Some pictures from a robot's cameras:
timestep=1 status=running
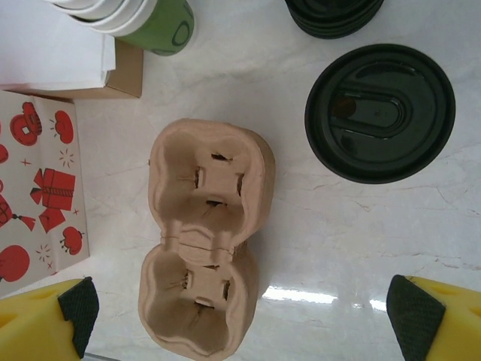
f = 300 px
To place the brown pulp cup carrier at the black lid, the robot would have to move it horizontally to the right in the image.
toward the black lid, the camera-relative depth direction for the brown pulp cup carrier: closer
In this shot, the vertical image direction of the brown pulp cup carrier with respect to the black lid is down.
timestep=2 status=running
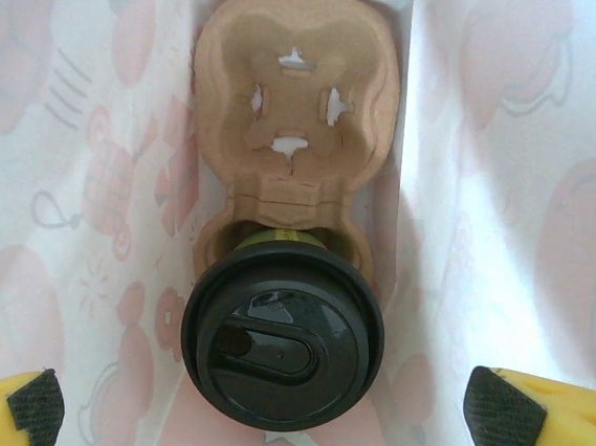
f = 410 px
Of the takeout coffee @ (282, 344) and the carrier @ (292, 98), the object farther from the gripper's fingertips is the carrier.
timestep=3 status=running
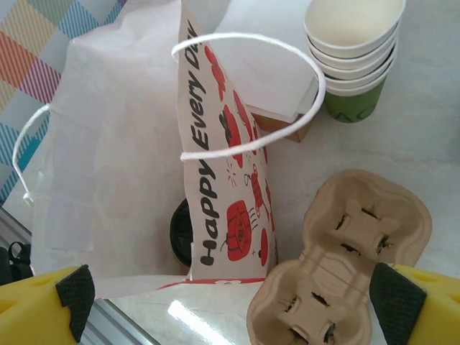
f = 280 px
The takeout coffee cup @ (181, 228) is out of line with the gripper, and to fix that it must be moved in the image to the right.
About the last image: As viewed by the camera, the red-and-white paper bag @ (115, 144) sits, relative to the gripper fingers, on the left.
